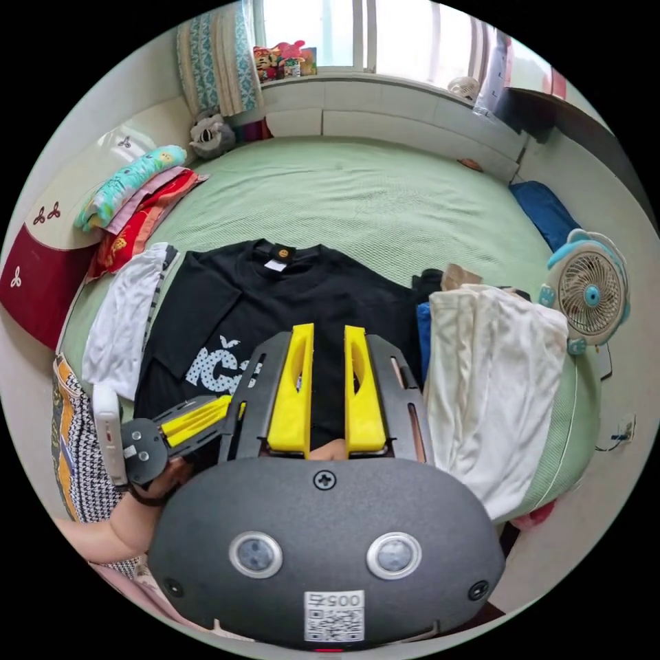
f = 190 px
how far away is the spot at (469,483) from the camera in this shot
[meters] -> 0.119 m
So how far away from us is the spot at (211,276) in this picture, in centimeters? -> 34.1 cm
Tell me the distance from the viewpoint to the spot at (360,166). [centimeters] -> 56.7 cm
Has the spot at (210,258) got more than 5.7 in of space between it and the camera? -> Yes
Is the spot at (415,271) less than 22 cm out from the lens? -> No
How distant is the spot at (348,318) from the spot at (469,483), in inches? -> 10.5 in
